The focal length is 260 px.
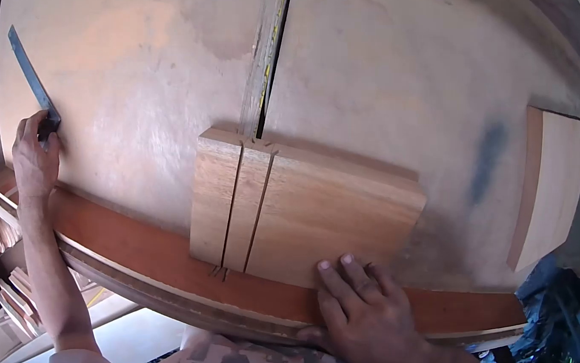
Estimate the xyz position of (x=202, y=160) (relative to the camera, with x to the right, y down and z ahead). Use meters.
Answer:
(-0.090, -0.021, 0.258)

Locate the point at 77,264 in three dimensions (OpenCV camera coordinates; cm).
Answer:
(-29.2, 12.3, 26.4)

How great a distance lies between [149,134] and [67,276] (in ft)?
0.827

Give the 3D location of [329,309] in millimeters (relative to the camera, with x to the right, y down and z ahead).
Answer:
(45, 134, 251)

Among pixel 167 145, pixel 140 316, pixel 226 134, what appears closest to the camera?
pixel 226 134

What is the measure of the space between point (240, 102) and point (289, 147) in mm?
71

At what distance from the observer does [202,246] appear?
0.311m

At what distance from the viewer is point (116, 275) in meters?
0.268

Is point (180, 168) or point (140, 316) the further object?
point (140, 316)

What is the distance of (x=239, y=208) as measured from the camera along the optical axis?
28.3cm

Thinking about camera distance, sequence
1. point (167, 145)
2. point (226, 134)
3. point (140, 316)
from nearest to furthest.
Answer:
point (226, 134)
point (167, 145)
point (140, 316)

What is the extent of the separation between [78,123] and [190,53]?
210 millimetres

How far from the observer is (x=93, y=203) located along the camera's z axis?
1.141ft

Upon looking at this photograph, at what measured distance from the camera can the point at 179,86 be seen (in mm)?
260

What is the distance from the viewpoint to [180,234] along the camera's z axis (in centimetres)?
35.3

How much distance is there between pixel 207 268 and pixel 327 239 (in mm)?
158

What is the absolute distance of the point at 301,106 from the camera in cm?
26.3

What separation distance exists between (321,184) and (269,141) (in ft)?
0.234

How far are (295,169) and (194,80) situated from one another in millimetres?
145

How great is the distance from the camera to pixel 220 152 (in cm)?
25.3

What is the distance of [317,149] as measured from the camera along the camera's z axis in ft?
0.922

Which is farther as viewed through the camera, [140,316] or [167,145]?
[140,316]
